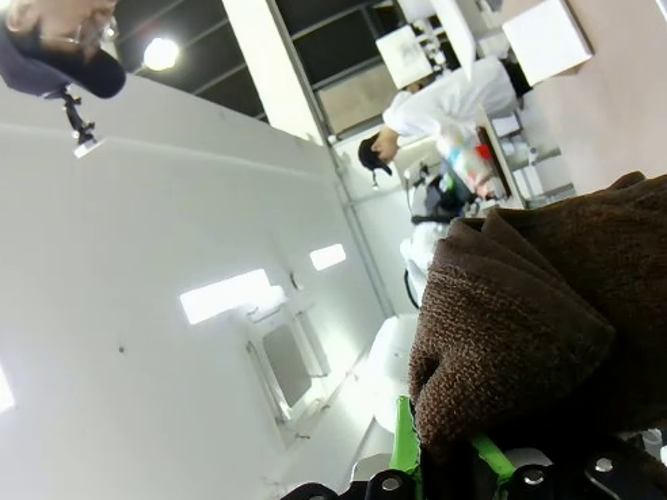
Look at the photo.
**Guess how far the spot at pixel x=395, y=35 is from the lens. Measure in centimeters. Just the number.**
494.1

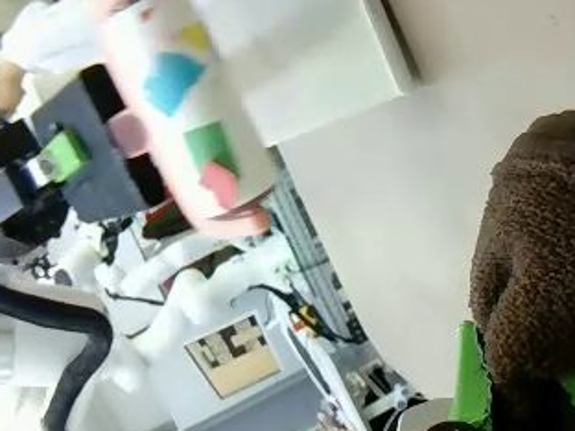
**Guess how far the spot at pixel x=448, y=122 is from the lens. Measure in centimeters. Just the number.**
32.8

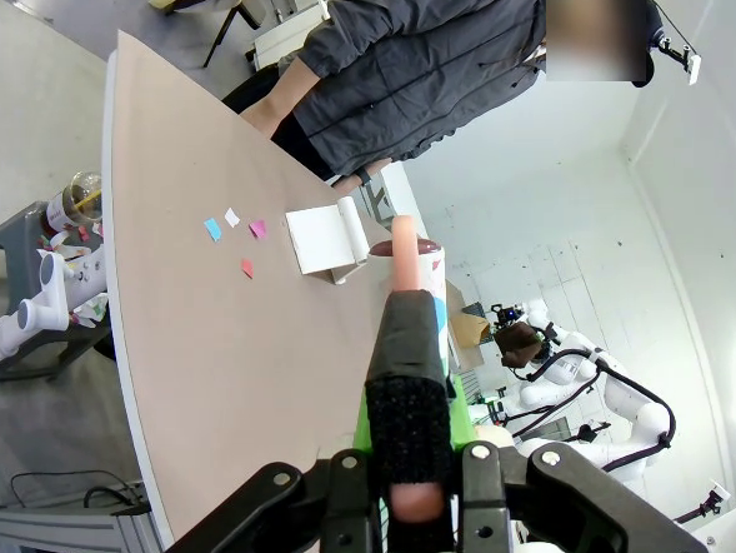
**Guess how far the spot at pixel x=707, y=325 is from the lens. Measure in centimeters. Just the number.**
293.5

